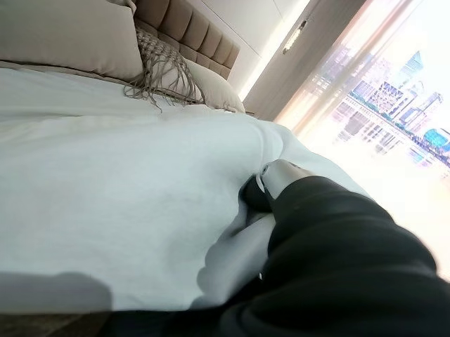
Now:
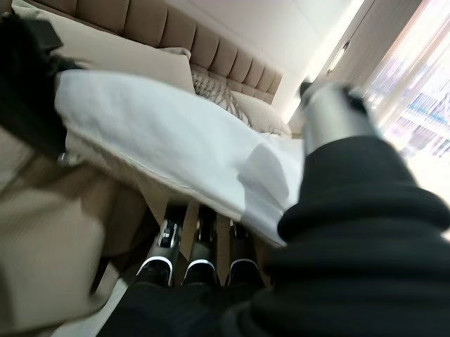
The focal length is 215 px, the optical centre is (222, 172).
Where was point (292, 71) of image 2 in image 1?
[250, 46]
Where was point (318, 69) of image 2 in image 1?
[275, 47]
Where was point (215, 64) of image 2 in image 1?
[167, 25]
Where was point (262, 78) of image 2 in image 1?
[219, 48]
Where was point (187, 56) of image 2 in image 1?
[131, 9]
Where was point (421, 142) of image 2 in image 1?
[356, 127]
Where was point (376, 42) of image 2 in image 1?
[329, 26]
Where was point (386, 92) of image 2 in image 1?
[332, 78]
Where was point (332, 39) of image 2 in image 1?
[290, 17]
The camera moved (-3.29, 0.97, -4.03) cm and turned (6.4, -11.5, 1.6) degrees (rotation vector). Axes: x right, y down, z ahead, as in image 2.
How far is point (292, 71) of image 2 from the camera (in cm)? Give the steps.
Match in image 1: (250, 46)
Lens distortion: small
Corrected for the turn = (250, 46) rotated by (-6.4, 11.5, -1.6) degrees = (289, 70)
Parallax in x = 289 - 292 = -3 px, too small to triangulate
Depth by eye ≈ 198.0 cm
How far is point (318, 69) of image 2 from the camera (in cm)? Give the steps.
Match in image 1: (275, 47)
Lens distortion: small
Corrected for the turn = (275, 47) rotated by (-6.4, 11.5, -1.6) degrees = (316, 68)
Parallax in x = 316 - 318 = -2 px, too small to triangulate
Depth by eye ≈ 210.8 cm
